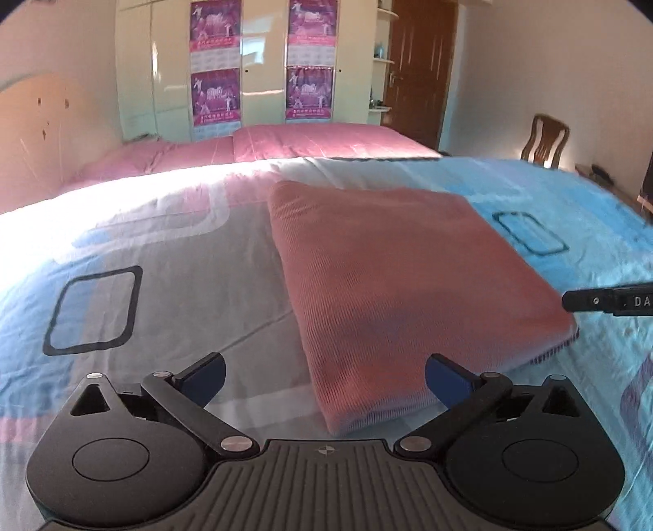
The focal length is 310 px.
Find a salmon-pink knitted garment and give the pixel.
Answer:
(392, 282)

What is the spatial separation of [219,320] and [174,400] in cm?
16.8

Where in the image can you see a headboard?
(45, 139)

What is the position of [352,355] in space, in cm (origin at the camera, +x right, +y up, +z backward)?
(1.5, -4.4, -19.3)

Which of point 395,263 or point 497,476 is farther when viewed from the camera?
point 395,263

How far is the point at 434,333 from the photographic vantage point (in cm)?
20.8

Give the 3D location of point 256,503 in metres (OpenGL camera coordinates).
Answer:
(-0.014, -0.041, -0.046)

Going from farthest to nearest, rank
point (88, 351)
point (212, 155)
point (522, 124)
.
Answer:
point (522, 124) > point (212, 155) > point (88, 351)

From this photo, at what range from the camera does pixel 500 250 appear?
0.30 metres

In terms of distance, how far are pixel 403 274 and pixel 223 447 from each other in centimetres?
20.9

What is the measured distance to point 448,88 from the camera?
2.84m

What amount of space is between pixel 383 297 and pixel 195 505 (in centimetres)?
19.4

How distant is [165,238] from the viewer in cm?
32.1

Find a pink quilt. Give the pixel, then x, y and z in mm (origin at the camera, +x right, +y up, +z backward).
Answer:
[327, 141], at (-10, 736, -1415)

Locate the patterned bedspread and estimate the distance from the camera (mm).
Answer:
[172, 294], 259 mm

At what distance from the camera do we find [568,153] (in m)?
1.80

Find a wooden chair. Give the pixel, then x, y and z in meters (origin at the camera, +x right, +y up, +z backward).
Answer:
[545,141], at (1.914, 1.297, -1.968)

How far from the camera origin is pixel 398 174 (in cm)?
50.1

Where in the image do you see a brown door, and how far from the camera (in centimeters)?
(420, 70), 261.9 centimeters

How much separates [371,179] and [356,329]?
33.9 centimetres

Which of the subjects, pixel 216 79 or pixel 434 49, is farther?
pixel 434 49

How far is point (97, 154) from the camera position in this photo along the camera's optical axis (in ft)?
4.54

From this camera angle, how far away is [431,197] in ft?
1.25
